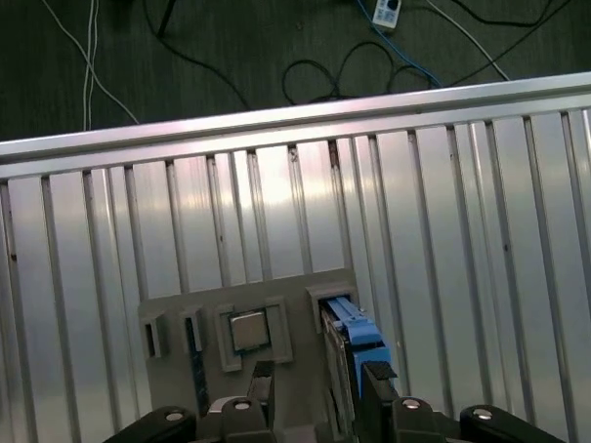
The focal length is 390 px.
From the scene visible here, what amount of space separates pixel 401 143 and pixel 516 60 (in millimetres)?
1170

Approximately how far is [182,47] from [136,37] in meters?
0.15

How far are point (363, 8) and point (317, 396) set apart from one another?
1246 mm

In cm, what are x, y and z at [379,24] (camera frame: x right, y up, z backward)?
(26.8, 62.8, -124.0)

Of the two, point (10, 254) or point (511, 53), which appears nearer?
point (10, 254)

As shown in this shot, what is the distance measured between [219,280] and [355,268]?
0.13 metres

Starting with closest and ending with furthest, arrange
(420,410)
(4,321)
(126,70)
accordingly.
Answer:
(420,410) → (4,321) → (126,70)

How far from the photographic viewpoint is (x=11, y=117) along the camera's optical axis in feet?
3.96

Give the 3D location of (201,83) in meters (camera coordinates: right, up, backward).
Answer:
(-0.295, 0.434, -1.222)

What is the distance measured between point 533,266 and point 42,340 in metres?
0.49

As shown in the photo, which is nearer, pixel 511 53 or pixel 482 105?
pixel 482 105

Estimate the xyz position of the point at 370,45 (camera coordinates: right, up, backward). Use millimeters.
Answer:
(241, 566, -1249)

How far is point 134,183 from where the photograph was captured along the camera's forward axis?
0.38 meters

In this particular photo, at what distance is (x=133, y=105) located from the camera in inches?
47.78

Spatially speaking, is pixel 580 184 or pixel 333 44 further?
pixel 333 44

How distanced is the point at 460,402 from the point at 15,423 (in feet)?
1.40

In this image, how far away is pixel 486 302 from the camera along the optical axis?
1.251 feet

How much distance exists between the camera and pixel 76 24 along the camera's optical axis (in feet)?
4.02

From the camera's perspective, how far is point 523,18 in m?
1.28

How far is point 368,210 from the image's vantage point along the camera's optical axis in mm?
381

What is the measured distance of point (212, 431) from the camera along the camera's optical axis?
0.11 meters

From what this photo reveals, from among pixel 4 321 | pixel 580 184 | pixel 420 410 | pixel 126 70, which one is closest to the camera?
pixel 420 410

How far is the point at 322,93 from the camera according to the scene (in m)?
1.24
